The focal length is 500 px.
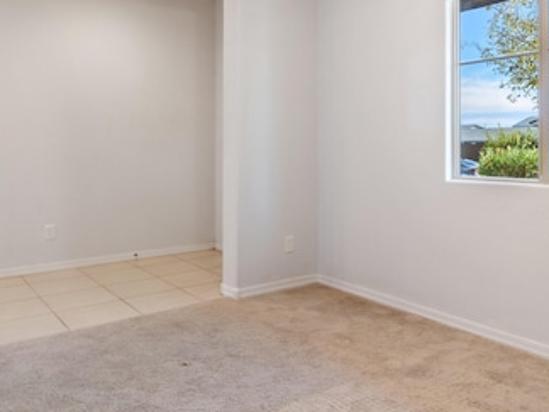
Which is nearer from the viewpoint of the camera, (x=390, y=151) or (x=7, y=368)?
(x=7, y=368)

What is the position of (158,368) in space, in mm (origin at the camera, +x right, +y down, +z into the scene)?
(-551, 770, 2572)

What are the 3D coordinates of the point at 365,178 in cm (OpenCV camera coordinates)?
(65, -20, 355)

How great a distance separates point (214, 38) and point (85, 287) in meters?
2.81

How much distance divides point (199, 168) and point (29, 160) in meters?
1.61

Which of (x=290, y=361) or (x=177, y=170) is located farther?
(x=177, y=170)

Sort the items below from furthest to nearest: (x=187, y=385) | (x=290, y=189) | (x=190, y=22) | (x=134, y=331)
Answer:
(x=190, y=22) > (x=290, y=189) > (x=134, y=331) > (x=187, y=385)

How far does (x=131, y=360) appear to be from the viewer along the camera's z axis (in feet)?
8.77

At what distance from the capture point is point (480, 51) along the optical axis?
9.24ft

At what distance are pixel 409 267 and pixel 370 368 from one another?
964mm

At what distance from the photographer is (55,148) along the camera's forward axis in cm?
455

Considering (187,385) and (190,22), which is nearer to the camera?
(187,385)

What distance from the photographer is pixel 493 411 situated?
2090 millimetres

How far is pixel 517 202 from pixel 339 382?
1.31 metres

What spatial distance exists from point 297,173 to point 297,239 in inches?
20.1

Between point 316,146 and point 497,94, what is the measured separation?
151 centimetres

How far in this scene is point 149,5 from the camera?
4.84m

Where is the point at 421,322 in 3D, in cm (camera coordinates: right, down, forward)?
(90, 70, 311)

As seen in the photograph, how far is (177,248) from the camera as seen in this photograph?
532 cm

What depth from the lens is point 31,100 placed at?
173 inches

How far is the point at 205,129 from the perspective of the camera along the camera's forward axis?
17.6ft

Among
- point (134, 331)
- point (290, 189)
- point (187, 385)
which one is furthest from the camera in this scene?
point (290, 189)

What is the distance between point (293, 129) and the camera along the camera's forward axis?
382 centimetres
